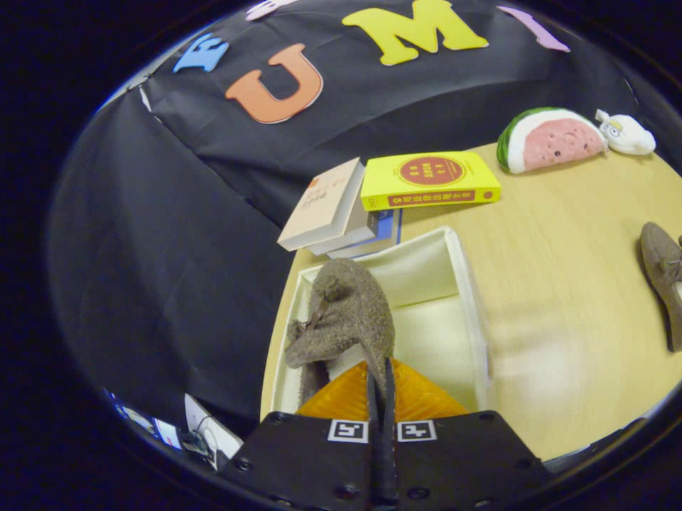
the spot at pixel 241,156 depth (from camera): 28.9 inches
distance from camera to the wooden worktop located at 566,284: 7.5 inches
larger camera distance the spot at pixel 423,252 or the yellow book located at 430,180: The yellow book located at 430,180
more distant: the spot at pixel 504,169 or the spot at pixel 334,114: The spot at pixel 334,114
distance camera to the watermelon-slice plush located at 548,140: 9.5 inches
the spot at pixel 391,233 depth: 16.7 inches
